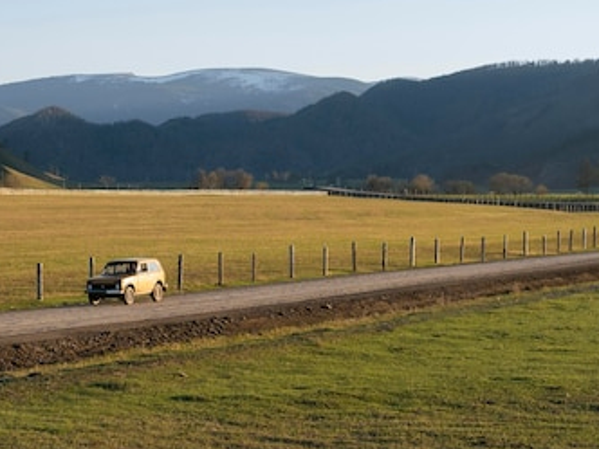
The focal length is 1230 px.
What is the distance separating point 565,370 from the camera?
981 inches

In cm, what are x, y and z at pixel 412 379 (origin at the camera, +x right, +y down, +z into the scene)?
(213, 294, 2353)

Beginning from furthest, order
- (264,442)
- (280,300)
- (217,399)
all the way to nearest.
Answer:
1. (280,300)
2. (217,399)
3. (264,442)

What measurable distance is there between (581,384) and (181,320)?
14.3m

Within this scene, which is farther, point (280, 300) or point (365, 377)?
point (280, 300)

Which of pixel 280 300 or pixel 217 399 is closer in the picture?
pixel 217 399

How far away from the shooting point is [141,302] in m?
41.2

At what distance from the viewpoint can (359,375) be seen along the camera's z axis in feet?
78.5

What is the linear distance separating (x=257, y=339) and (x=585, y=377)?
348 inches

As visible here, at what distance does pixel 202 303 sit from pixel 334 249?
3111 centimetres

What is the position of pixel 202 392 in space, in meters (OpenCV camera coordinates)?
(-1.70, 2.96, 21.71)

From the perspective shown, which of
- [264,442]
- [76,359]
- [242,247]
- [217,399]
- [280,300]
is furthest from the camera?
[242,247]

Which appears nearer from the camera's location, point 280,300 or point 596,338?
point 596,338

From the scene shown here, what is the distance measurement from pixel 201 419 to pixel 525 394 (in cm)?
615

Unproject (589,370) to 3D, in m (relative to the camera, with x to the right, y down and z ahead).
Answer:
(5.75, 2.91, 24.94)

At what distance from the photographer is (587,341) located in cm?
2977

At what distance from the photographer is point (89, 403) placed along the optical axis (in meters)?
20.6

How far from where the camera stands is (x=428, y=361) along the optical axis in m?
26.1

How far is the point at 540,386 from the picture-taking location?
899 inches

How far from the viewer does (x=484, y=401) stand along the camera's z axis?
69.7 feet

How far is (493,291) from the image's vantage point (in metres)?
45.0

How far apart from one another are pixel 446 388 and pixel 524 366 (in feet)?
11.2

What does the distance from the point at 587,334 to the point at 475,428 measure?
43.1ft
